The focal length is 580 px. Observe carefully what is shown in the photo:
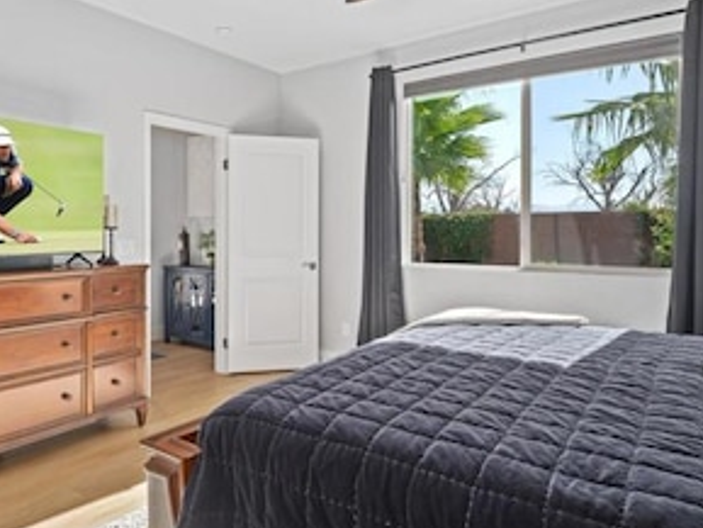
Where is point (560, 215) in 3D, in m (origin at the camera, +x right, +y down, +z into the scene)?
(1.38, -0.36, 4.34)

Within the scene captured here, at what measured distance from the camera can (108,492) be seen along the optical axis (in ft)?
8.56

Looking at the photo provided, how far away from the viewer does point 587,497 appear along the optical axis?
1.10m

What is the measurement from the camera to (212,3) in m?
3.59

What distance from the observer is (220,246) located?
469 cm

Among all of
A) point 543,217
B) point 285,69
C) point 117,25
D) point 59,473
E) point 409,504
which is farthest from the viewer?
point 285,69

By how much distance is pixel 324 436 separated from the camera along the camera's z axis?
1334 millimetres

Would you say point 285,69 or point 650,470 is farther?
point 285,69

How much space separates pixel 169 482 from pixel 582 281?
3277 mm

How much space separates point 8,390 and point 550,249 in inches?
140

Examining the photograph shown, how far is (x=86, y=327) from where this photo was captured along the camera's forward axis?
307 cm

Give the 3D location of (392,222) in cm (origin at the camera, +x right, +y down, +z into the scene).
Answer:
(26, -35, 467)

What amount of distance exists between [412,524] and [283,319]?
12.7ft

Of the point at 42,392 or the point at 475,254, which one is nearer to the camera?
the point at 42,392

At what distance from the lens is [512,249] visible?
4498 millimetres

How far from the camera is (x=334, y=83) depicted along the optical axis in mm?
4998

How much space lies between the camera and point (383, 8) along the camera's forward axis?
391cm

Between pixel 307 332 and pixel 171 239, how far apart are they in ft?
7.11

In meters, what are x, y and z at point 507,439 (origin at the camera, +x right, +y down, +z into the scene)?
(0.30, 0.36, 1.32)

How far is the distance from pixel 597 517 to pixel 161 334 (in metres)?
5.63

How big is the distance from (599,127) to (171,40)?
3085 millimetres

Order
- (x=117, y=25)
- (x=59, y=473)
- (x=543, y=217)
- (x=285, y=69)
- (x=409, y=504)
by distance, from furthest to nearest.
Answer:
1. (x=285, y=69)
2. (x=543, y=217)
3. (x=117, y=25)
4. (x=59, y=473)
5. (x=409, y=504)

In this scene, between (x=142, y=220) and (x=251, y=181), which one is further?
(x=251, y=181)
